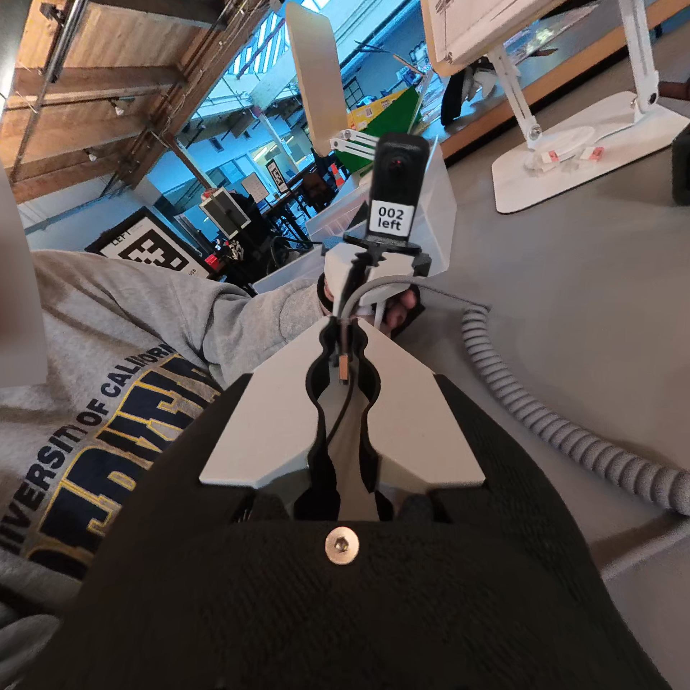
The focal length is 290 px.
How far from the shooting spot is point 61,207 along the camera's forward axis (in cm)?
483.4

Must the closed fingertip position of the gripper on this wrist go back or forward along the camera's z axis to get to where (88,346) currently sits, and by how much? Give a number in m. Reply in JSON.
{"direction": "forward", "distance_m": 0.183}

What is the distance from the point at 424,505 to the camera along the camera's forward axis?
2.32 inches

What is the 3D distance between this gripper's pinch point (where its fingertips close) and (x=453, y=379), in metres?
0.125

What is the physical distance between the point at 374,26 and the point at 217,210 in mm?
5015

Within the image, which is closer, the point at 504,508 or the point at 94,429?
the point at 504,508

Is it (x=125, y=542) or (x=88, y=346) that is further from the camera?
(x=88, y=346)

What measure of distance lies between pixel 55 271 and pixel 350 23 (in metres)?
6.693

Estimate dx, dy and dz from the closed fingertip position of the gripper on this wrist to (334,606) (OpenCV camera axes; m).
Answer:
(-0.001, 0.053, -0.110)

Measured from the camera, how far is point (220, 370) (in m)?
0.434

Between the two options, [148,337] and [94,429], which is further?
[148,337]

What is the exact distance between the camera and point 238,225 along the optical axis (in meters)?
2.281

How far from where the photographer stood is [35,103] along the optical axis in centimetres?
314.1

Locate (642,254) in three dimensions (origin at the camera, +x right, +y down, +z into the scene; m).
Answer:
(0.216, -0.066, 0.211)

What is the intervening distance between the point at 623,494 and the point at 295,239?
13.260 ft

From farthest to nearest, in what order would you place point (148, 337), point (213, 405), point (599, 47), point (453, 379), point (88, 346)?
point (599, 47), point (148, 337), point (88, 346), point (453, 379), point (213, 405)

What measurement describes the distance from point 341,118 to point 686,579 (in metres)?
0.983

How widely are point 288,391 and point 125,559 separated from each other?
0.163 ft

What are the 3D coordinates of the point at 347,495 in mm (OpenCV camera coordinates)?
(2, 112, 216)

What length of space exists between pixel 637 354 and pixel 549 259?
0.413 feet

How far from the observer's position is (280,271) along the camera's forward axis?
0.405m

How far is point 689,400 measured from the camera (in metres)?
0.141

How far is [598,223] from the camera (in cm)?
25.7

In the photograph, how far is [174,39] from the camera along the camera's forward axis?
4.494 metres

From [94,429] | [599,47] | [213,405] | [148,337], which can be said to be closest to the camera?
[213,405]

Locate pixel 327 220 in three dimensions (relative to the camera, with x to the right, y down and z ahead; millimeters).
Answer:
(-33, -234, 543)

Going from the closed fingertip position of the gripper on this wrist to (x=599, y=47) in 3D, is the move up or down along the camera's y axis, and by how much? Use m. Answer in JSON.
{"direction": "up", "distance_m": 0.473}
